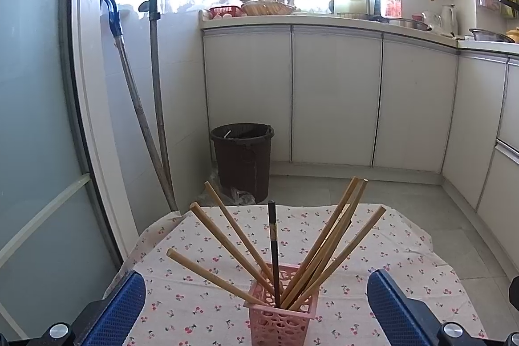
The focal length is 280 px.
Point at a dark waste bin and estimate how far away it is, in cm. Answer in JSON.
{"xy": [241, 146], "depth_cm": 102.6}
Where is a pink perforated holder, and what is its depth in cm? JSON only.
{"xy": [276, 329], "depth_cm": 29.5}
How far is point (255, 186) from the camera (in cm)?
112.8
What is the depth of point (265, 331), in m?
0.302
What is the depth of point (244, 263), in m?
0.287
